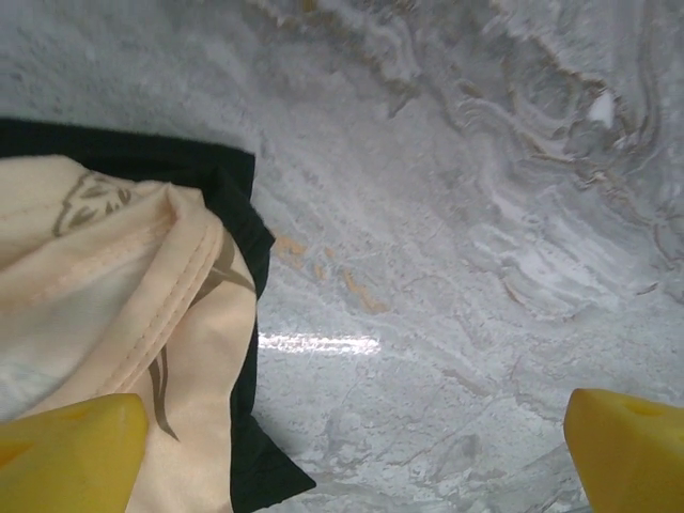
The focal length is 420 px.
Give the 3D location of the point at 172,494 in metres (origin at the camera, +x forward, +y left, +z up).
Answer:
(0.110, 0.046, -0.063)

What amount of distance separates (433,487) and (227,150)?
0.767 feet

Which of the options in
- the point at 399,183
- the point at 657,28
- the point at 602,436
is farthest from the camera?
the point at 657,28

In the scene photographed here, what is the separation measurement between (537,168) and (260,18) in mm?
154

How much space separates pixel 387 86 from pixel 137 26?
0.091m

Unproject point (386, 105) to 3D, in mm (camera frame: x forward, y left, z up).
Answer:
(172, -16, 62)

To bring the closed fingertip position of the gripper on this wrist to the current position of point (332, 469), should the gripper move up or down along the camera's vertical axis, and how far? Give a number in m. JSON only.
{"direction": "down", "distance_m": 0.076}

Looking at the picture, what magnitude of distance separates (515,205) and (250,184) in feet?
0.464

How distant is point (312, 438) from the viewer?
206 millimetres

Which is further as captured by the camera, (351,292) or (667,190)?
(667,190)

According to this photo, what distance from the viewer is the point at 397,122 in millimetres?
176

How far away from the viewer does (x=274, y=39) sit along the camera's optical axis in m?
0.147

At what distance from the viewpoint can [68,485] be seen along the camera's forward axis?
0.230 ft

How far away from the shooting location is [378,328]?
0.204 meters

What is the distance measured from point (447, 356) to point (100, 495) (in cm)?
18.3

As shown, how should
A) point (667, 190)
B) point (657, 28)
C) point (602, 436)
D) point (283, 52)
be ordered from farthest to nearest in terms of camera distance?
point (667, 190)
point (657, 28)
point (283, 52)
point (602, 436)

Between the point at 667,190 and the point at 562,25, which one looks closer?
the point at 562,25

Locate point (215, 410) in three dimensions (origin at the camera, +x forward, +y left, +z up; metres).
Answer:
(0.109, 0.034, -0.040)

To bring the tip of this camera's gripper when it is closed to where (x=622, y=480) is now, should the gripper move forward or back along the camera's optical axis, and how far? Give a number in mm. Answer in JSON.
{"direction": "back", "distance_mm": 18}

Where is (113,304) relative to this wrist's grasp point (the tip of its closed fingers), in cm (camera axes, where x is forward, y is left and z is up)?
(0.4, 5.6, 2.4)

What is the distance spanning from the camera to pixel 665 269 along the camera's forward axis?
303mm

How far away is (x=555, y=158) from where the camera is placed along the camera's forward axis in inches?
8.76

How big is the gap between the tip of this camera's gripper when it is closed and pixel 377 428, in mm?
143

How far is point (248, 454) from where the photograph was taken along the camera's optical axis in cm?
16.5

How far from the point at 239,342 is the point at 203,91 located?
8.7 cm

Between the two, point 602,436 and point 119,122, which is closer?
point 602,436

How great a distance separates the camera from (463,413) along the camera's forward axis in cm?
25.0
